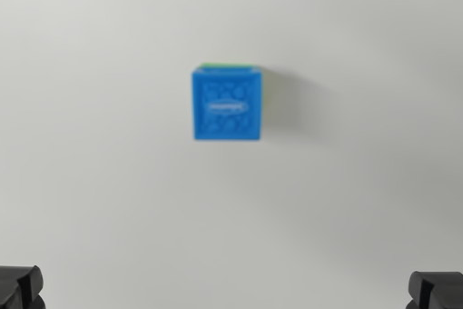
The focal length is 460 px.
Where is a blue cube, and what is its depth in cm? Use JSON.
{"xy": [226, 90], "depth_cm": 35.6}
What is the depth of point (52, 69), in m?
0.450
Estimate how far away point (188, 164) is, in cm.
47.7
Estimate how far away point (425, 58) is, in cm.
44.8
